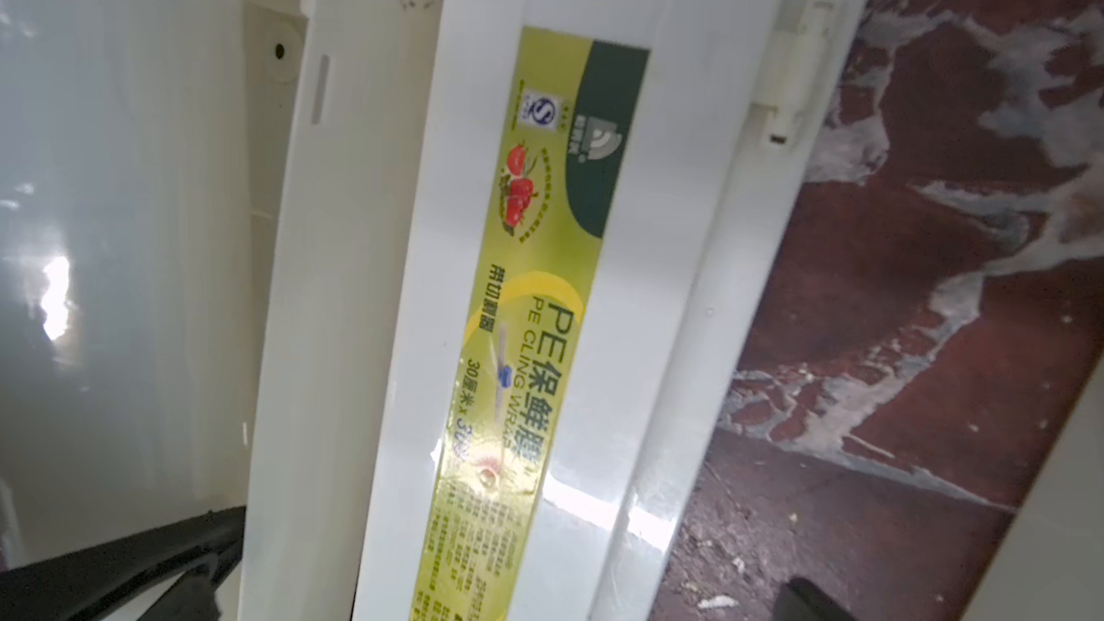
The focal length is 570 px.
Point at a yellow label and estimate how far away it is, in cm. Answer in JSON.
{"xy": [574, 93], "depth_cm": 12.8}
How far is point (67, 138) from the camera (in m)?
0.115
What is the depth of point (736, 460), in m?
0.160
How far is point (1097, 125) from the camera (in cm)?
11.5
